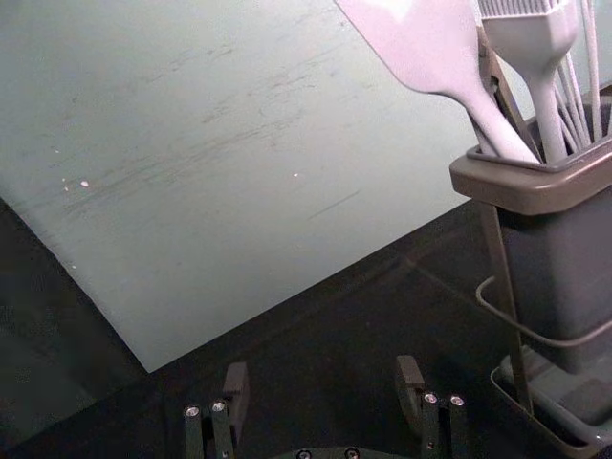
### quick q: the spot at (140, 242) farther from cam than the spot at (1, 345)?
Yes

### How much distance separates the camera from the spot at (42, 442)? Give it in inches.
14.6

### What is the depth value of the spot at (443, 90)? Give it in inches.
6.1

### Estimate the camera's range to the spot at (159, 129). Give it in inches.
23.6

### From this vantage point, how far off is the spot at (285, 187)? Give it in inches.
27.4

